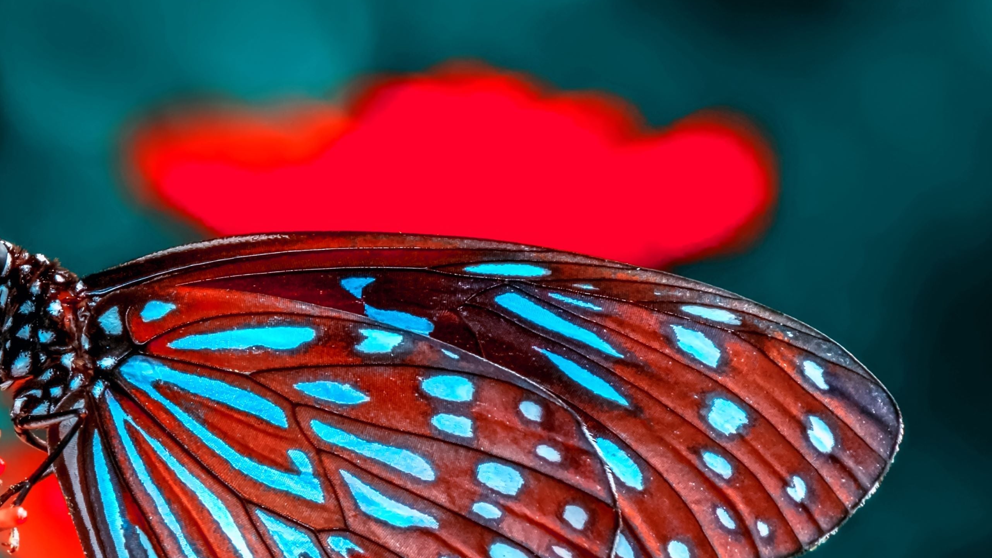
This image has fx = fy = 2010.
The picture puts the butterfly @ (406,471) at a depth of 4.2 inches.
